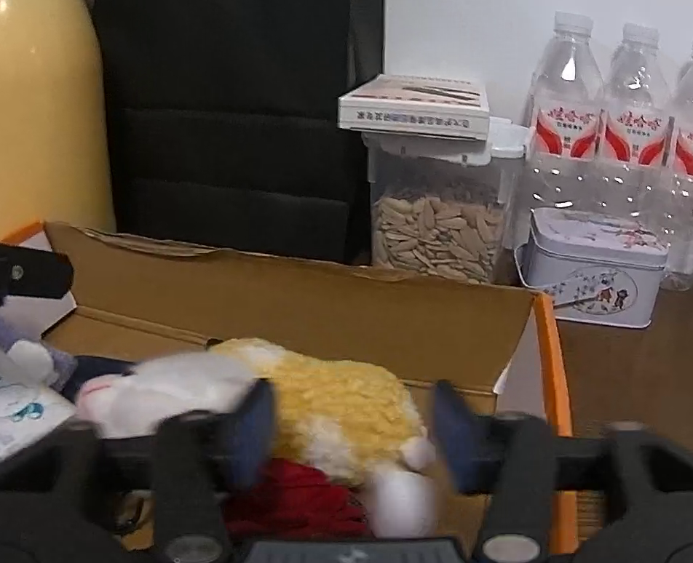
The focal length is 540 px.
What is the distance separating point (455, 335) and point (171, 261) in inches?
6.72

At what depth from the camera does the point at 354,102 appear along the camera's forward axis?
1.092 feet

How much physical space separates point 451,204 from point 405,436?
214mm

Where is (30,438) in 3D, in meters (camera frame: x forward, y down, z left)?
(0.156, 0.054, 0.107)

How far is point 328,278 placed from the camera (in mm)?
289

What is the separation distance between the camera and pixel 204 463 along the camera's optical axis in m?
0.08

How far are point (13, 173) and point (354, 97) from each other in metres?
0.24

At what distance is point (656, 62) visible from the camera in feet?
1.25

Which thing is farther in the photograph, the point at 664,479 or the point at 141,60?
the point at 141,60

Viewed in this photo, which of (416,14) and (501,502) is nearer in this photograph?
(501,502)

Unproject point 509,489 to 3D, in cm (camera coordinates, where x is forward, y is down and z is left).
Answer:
(7.1, 3.0, -2.3)

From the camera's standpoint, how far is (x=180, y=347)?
32.9 centimetres

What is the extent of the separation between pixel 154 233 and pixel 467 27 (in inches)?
13.37

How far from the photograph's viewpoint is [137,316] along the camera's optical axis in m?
0.34

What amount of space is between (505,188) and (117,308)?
27.8cm

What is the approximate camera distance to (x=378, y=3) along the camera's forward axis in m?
0.41

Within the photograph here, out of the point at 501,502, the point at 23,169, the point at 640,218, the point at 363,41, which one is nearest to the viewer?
the point at 501,502

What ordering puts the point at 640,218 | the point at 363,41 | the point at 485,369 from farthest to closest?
the point at 640,218 > the point at 363,41 > the point at 485,369

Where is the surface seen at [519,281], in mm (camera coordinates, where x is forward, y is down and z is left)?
(406, 0, -134)

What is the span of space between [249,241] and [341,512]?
30.4 cm

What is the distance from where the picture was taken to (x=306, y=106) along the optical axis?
38.5 centimetres

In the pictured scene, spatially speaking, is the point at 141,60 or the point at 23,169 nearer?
the point at 23,169

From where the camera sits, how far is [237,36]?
38.3cm
